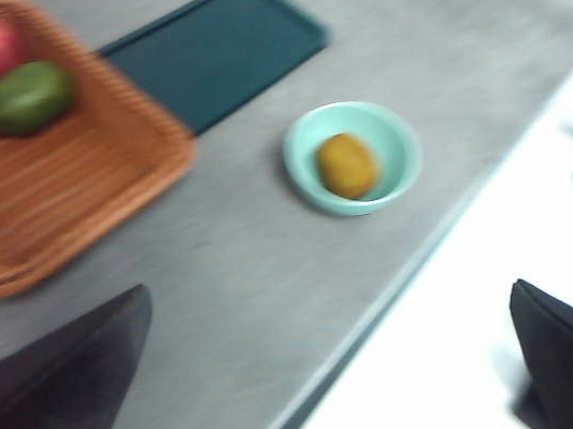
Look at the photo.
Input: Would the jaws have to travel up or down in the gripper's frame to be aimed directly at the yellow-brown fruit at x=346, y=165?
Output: Shift down.
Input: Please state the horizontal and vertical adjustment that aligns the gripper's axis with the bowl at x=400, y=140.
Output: Move the gripper 67 mm right and 66 mm down.
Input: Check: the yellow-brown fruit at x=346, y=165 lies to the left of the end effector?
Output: no
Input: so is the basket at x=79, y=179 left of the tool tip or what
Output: yes
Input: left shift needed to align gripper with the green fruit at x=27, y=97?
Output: yes
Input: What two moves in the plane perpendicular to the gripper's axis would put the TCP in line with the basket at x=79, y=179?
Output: You'd move 232 mm left and 86 mm down.
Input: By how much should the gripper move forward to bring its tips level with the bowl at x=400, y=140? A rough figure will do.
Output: Something like 371 mm.
